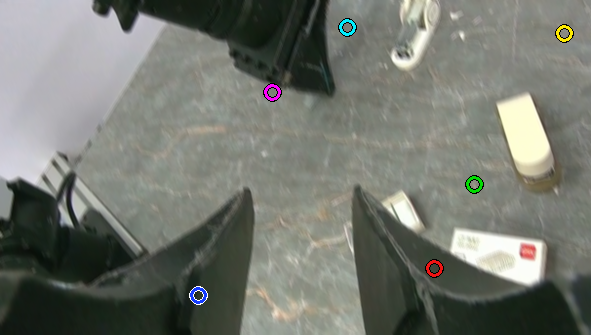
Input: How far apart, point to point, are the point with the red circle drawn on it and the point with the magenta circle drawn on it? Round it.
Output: 0.41 m
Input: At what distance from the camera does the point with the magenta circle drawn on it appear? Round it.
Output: 0.48 m
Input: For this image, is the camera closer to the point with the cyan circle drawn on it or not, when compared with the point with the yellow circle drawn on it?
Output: No
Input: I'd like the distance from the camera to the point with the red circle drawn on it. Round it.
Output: 0.08 m
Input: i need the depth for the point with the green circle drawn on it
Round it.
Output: 0.30 m
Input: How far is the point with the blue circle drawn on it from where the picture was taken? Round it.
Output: 0.07 m
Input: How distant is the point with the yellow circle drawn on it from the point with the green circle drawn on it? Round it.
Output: 0.13 m
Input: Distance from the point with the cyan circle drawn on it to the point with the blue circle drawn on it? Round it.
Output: 0.42 m
